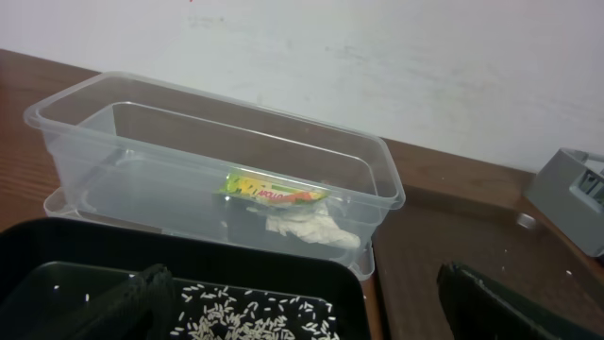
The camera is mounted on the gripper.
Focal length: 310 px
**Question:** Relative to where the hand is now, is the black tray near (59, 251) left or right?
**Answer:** left

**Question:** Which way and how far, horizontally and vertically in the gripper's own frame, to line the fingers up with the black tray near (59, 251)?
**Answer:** left: 19.3 centimeters, down: 9.1 centimeters

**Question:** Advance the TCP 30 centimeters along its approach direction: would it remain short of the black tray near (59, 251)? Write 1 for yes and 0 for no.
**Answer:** 0

